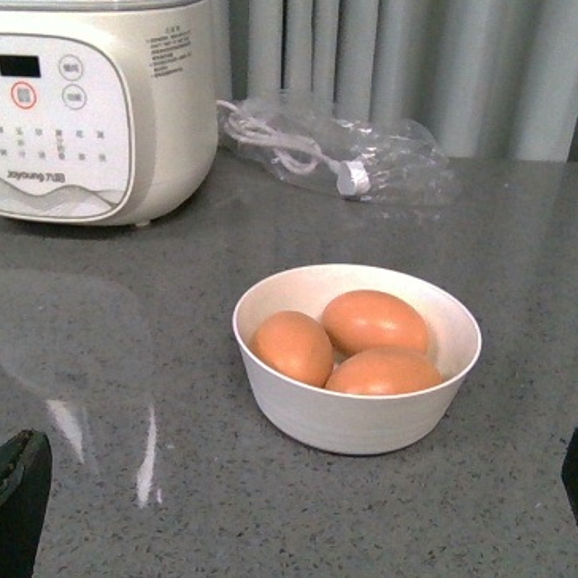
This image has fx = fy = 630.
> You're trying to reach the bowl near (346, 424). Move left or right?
Right.
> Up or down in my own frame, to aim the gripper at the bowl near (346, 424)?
Down.
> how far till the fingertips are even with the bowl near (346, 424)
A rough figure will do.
Approx. 5 inches.
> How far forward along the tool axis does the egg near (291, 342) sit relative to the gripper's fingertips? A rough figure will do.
Approx. 7 inches.
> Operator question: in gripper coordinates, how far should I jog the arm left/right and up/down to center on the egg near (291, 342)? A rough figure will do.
Right by 1 inch / down by 4 inches.
